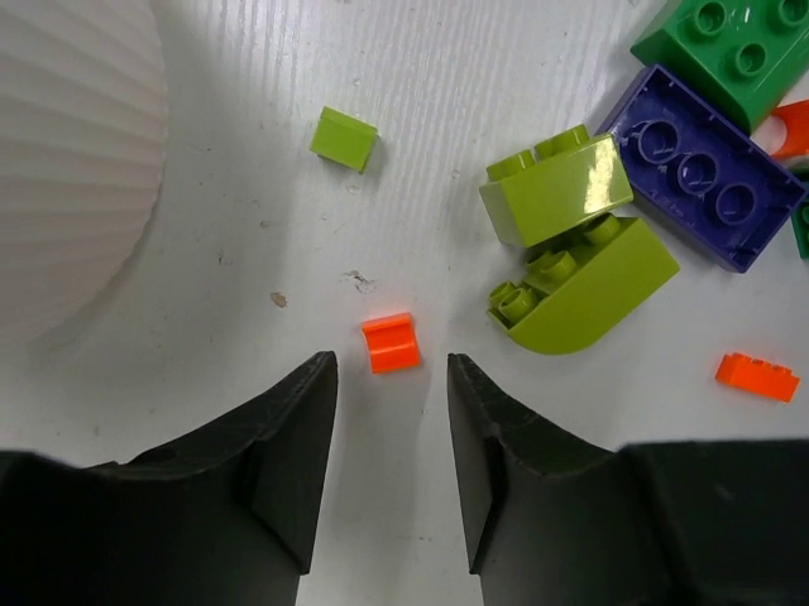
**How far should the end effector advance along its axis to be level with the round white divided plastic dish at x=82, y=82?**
The round white divided plastic dish at x=82, y=82 is 6 mm ahead.

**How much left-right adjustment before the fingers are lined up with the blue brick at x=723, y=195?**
Best guess: 105 mm right.

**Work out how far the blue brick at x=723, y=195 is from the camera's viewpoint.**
Roughly 153 mm from the viewpoint.

